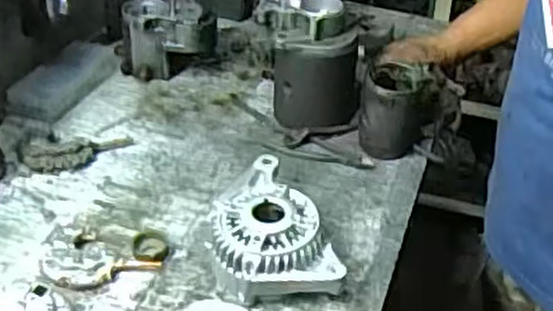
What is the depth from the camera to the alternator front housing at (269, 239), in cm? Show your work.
Edge pixels: (270, 154), (270, 297)
True span across the line of sight: about 15.7 cm
Apparent span = 297 - 154 = 143 px
Focal length: about 740 px
Depth = focal length * true span / apparent span = 740 * 15.7 / 143 = 81.2 cm
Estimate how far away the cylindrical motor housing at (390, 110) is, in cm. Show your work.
Edge pixels: (390, 62), (389, 160)
True span across the line of sight: about 13.1 cm
Apparent span = sqrt((390 - 389)^2 + (160 - 62)^2) = 98 px
Depth = focal length * true span / apparent span = 740 * 13.1 / 98 = 98.9 cm
